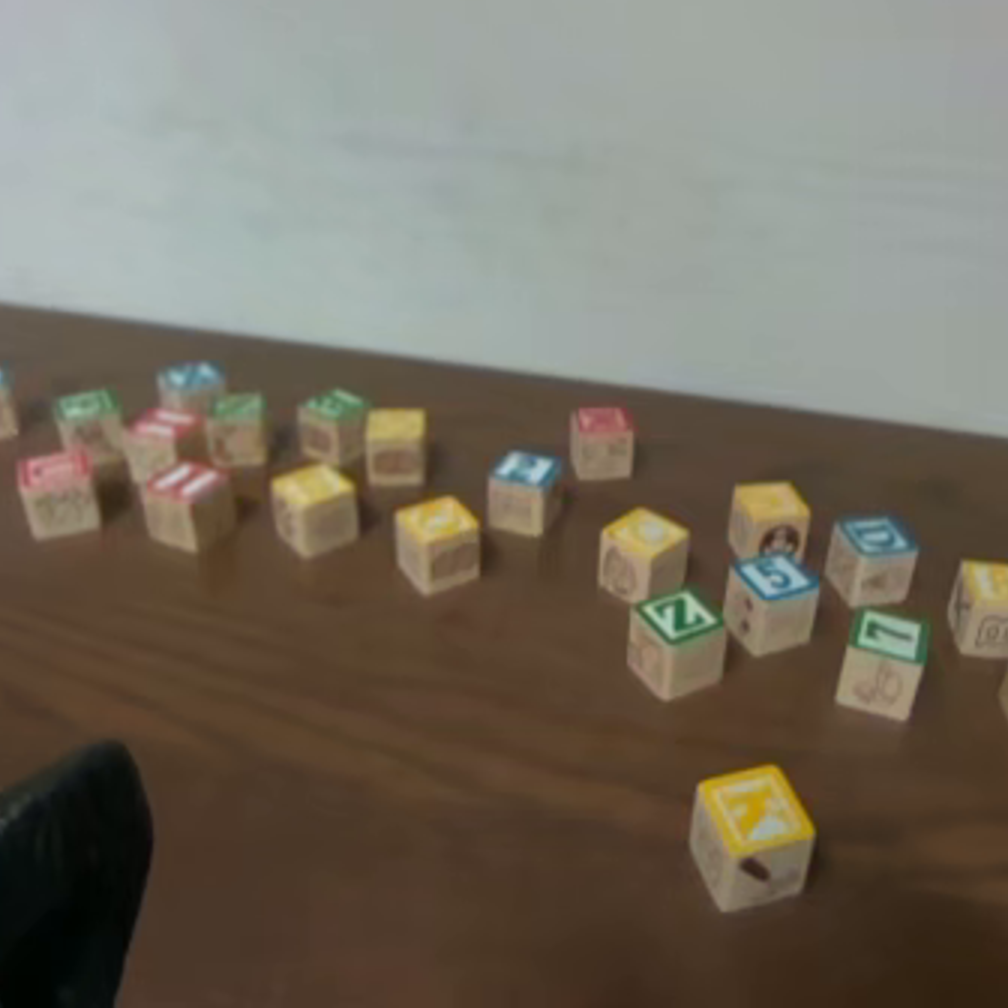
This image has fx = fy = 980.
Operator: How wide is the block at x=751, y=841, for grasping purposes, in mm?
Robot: 40 millimeters
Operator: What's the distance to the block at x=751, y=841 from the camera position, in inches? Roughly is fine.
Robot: 12 inches
